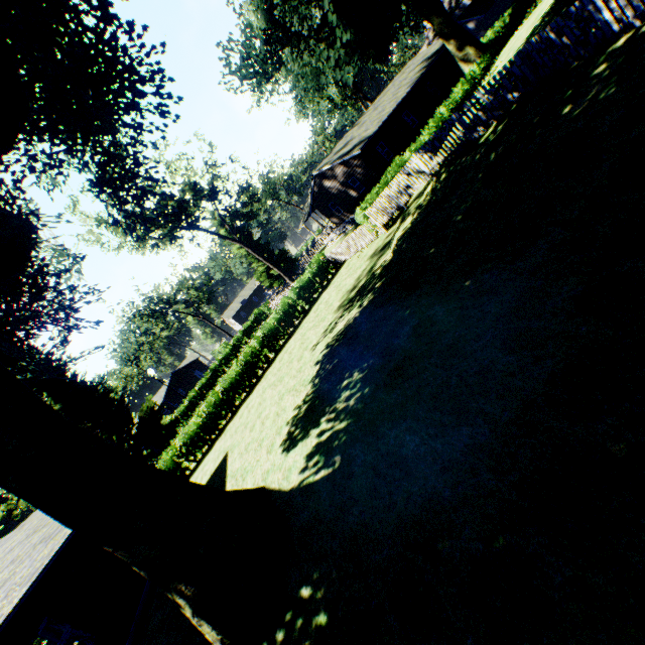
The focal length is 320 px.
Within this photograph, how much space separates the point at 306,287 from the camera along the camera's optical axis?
24203 mm

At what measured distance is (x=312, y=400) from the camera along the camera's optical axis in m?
11.2

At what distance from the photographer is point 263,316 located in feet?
159

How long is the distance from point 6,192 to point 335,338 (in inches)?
561

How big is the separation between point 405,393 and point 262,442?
7653 mm

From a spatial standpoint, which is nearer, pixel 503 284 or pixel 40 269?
pixel 503 284

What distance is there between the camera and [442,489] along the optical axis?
466cm

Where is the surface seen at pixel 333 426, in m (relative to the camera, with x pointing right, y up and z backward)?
(0.28, -2.81, -8.68)

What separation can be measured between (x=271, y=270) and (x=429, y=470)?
4769cm

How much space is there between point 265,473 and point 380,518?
6.04 m

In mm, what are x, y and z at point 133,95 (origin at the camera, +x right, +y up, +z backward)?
(-6610, 7950, -11281)

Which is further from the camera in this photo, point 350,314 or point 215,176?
point 215,176

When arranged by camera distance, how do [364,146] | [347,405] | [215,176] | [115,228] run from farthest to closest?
[215,176] > [115,228] > [364,146] > [347,405]

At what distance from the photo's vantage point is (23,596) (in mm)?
8102

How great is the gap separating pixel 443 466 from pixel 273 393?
12161 millimetres

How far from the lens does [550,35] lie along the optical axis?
27.4 feet

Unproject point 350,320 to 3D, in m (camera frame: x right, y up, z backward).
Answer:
(1.18, 0.06, -13.72)

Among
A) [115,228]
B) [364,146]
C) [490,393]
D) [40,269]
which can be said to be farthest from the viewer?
[115,228]

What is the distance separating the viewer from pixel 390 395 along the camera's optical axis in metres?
7.40

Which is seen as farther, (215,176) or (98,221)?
(215,176)

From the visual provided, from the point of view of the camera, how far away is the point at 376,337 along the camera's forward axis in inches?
405

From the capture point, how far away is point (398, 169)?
19.6m

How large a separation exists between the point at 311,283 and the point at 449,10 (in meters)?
52.6
